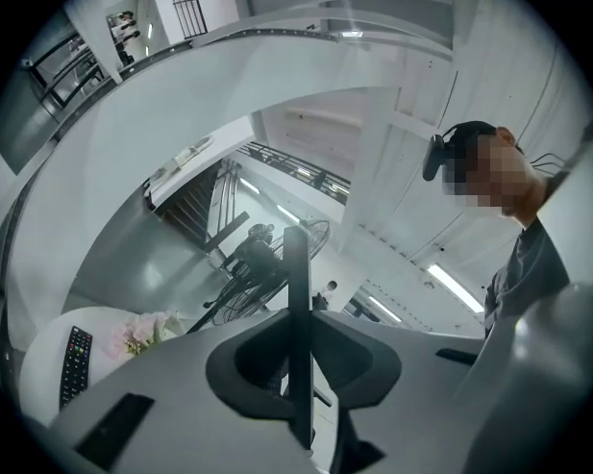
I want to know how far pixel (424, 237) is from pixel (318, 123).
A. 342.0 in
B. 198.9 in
B
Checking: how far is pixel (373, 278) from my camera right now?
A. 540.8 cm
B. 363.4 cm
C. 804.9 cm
B
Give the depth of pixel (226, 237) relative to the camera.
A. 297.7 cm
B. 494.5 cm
A
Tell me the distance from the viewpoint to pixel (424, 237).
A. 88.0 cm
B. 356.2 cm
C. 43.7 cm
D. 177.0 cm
D
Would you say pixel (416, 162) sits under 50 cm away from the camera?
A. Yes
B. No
B
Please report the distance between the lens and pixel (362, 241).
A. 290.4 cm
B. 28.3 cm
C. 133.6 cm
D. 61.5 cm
A
